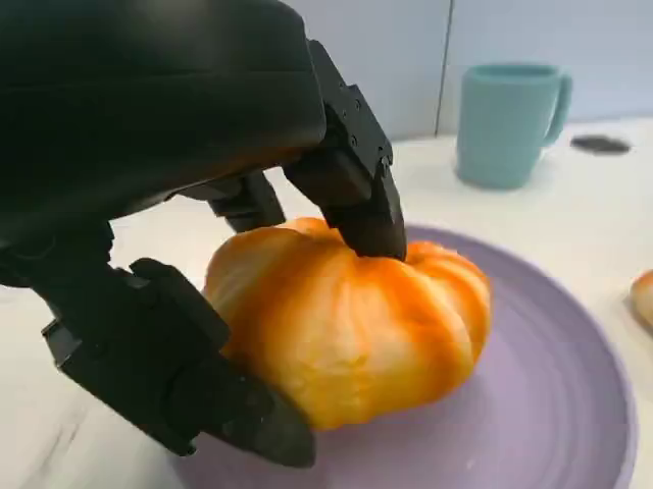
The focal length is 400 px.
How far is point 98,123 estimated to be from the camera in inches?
2.18

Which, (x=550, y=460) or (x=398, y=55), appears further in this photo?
(x=398, y=55)

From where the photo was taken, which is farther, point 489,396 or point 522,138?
point 522,138

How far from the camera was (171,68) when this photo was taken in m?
0.061

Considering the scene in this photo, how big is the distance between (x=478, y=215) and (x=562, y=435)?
0.199 m

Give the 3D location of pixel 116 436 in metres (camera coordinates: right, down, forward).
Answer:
(-0.101, 0.090, 0.186)

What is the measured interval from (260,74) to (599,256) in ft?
0.944

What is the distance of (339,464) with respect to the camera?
0.548 feet

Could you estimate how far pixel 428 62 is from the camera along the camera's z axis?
409 millimetres

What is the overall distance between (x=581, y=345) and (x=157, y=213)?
34.3cm

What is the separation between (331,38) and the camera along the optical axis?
0.381 metres

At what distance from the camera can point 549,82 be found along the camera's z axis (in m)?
0.295

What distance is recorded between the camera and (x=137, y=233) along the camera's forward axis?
342mm

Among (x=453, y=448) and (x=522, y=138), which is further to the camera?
(x=522, y=138)

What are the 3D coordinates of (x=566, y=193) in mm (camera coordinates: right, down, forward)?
(207, -47, 352)

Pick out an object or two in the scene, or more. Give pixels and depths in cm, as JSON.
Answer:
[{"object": "plate", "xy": [571, 409], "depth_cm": 17.1}]

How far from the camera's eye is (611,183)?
361 mm

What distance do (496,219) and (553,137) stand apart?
9.9 cm
